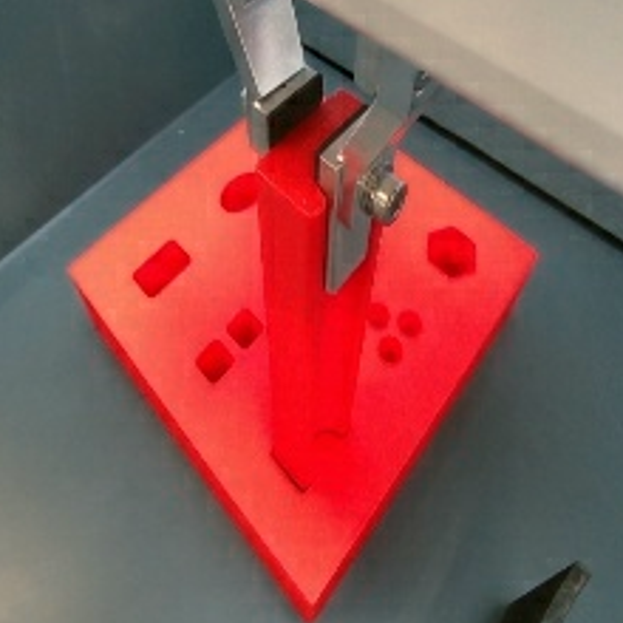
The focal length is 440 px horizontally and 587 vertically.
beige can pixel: no beige can visible
depth at the spot at pixel [32, 559]: 250mm
the spot at pixel [46, 528] camera distance: 258mm
depth at the holed block located at [196, 366]: 256mm
